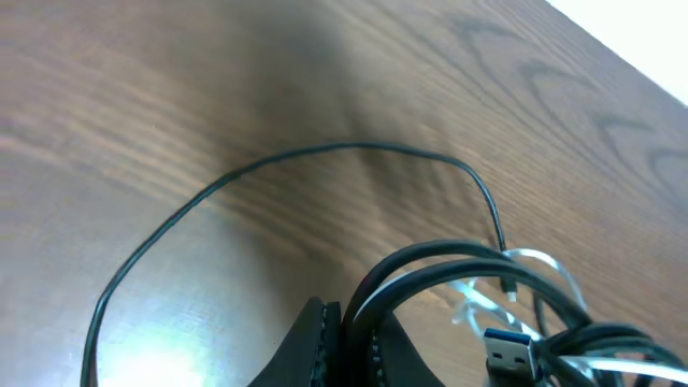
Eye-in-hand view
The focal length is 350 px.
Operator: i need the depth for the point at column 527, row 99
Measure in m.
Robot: Approximately 0.353 meters.
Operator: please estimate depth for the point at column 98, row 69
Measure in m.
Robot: Roughly 0.223 meters.
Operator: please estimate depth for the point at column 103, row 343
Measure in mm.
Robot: Maybe 207 millimeters.
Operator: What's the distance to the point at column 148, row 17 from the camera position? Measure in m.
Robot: The point at column 148, row 17 sits about 0.238 meters away.
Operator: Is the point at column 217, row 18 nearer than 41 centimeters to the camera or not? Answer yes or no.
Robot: Yes
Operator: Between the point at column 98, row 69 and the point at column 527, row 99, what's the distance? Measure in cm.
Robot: The distance is about 36.8 centimeters.
